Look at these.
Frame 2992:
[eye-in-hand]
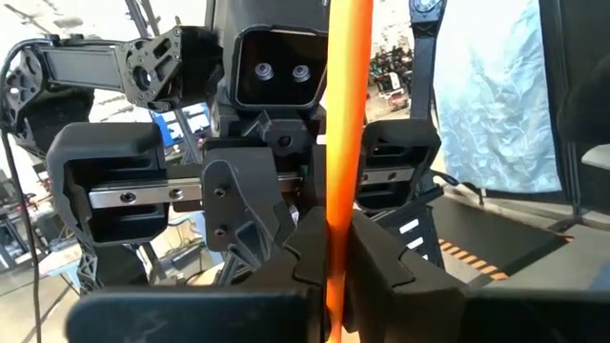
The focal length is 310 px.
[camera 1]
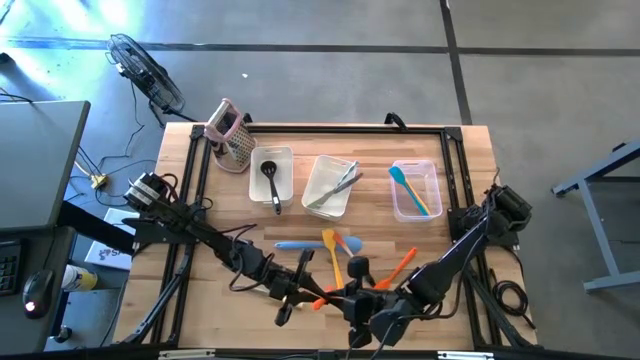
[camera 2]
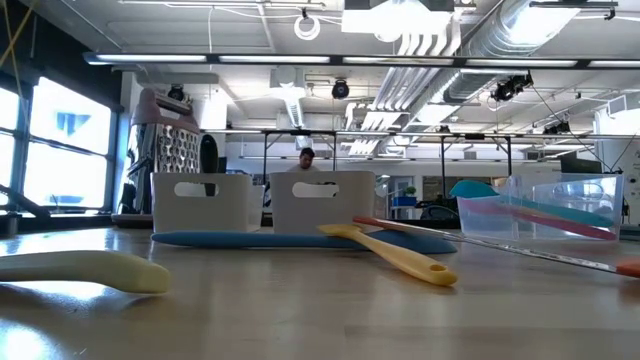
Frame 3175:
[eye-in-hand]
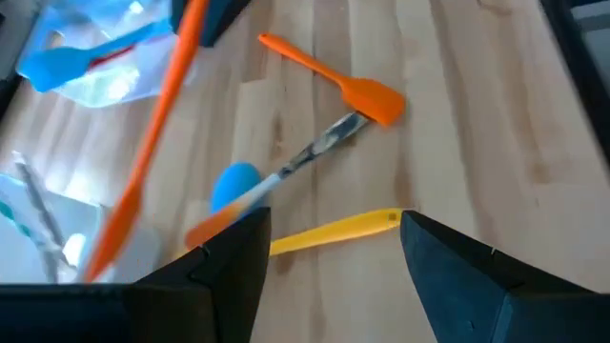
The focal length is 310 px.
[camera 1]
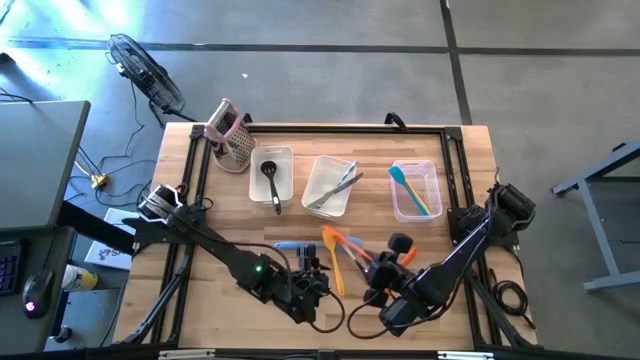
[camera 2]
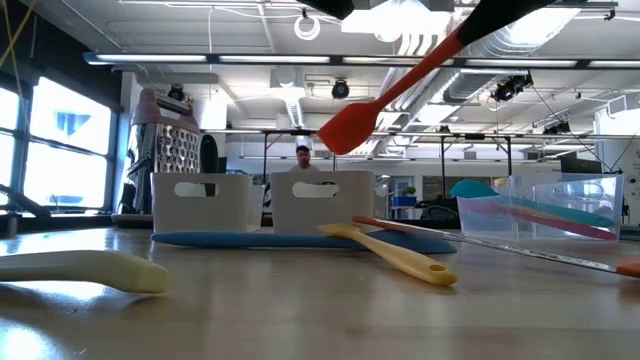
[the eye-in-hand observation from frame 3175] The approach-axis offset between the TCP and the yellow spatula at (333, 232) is 5.0 in.
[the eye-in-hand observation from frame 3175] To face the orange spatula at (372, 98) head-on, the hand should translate 2.0 in to the right and 0.9 in up.
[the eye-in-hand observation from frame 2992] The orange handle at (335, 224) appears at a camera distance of 3.5 in.
